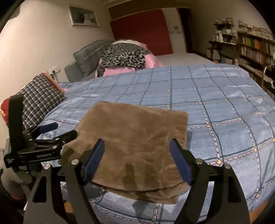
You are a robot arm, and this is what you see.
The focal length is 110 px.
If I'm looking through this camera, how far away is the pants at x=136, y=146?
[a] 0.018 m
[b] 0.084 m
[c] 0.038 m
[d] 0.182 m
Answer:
d
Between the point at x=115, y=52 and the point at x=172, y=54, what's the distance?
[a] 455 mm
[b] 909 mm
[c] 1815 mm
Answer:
c
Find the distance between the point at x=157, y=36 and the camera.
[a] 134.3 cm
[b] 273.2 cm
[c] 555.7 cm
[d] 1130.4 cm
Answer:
b
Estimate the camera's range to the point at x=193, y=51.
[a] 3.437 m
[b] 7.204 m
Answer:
a
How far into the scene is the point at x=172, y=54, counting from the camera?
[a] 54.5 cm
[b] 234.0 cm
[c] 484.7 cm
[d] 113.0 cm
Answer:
b
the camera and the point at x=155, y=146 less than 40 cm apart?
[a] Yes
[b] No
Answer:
a
